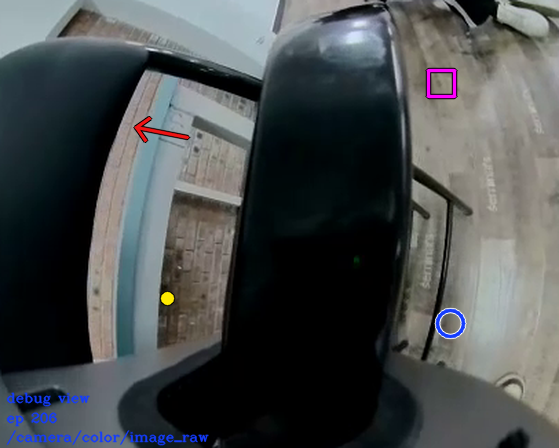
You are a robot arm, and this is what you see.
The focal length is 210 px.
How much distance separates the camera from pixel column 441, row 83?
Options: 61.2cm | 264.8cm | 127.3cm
61.2cm
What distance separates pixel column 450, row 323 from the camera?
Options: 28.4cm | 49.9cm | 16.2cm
49.9cm
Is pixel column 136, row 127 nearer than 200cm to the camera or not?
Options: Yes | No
Yes
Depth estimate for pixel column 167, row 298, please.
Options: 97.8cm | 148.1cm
97.8cm
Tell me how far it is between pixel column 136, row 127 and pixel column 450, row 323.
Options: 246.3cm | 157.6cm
157.6cm
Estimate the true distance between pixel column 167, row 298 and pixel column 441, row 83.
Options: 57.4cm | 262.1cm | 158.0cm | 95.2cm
158.0cm
